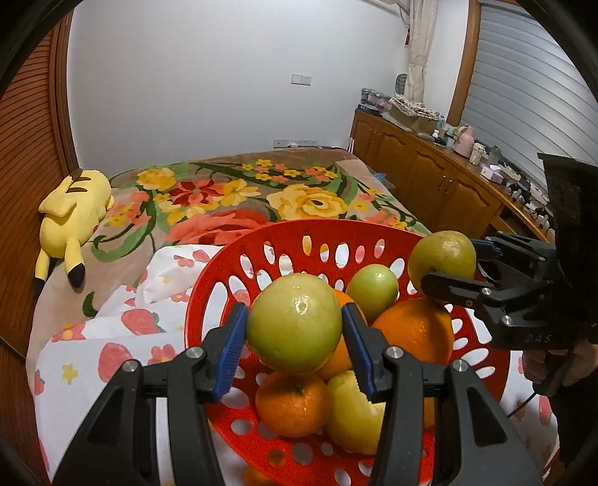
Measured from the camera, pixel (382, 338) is 85 millimeters away.
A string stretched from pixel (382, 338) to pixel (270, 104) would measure 1940 millimeters.
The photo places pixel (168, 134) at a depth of 1435 millimeters.
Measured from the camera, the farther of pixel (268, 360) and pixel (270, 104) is pixel (270, 104).
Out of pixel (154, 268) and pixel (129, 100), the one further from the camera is pixel (129, 100).
